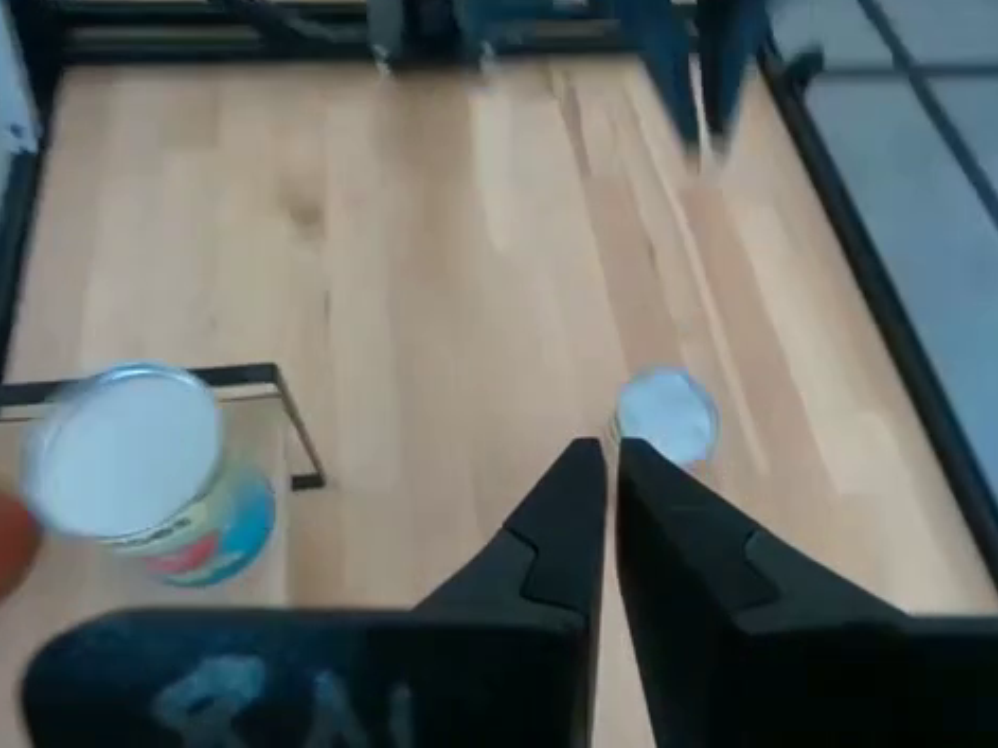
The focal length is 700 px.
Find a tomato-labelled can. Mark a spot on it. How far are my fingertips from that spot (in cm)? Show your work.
Where the fingertips would meet: at (602, 482), depth ≈ 10.9 cm
Tomato-labelled can: at (138, 484), depth ≈ 25.0 cm
Ahead = object depth − fingertip depth = 25.0 − 10.9 = 14.1 cm
Right of the fingertips ≈ -15.4 cm
Down from the fingertips ≈ 2.5 cm
Straight-line distance = √(ahead² + right² + down²) = √(14.1² + (-15.4)² + 2.5²) = 21.0 cm
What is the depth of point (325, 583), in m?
0.47
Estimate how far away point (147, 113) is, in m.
0.64
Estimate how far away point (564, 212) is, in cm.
64.6
